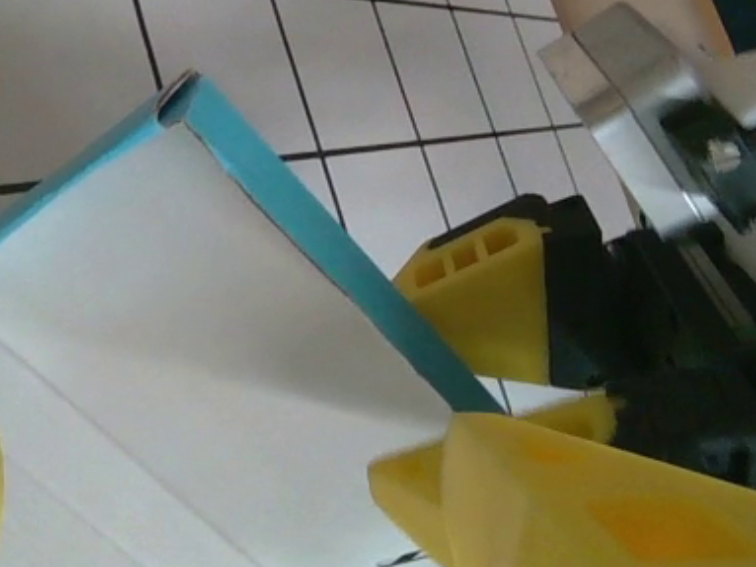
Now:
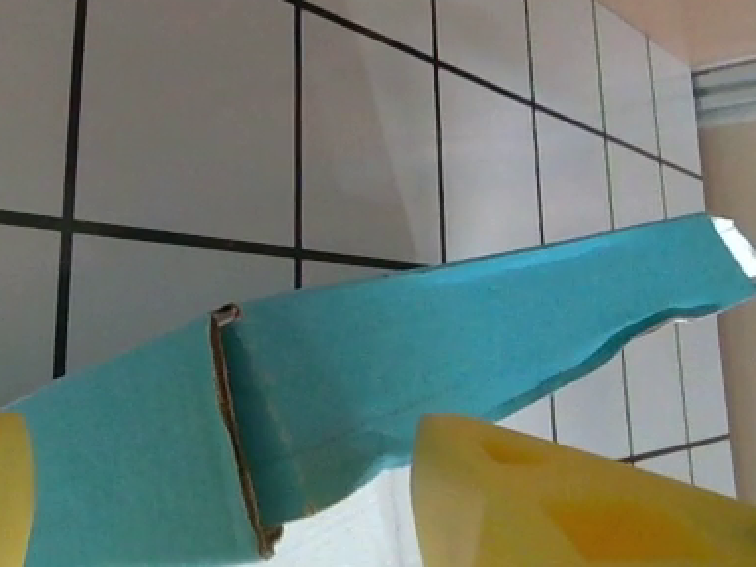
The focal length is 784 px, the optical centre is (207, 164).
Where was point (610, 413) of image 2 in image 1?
[465, 100]
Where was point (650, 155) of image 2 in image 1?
out of view
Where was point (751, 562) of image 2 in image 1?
on the gripper
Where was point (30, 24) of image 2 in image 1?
out of view
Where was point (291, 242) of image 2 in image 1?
out of view
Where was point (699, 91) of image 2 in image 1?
out of view
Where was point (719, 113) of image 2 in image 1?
out of view
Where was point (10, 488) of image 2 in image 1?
on the gripper
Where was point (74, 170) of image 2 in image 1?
out of view
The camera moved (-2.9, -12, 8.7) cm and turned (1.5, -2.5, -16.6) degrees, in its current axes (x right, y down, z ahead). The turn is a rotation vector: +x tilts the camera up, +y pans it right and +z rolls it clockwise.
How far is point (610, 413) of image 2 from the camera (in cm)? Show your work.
Match in image 1: (465, 100)
Lens distortion: small
With the camera's turn undone = (465, 100) rotated by (-1.5, 2.5, 16.6) degrees = (508, 202)
Disparity in y = 202 - 413 = -211 px
Pixels from centre = 202 - 164 = 38 px
Depth = (focal length · move down - pixels from centre · move ahead) / disparity = (784 · (-12) - 38 · 8.7) / (-211) = (-9408 - 330.6) / (-211) = -9738.6 / (-211) = 46.2 cm
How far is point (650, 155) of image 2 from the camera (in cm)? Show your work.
Match in image 1: out of view, so can't triangulate
Depth by eye ≈ 56.0 cm
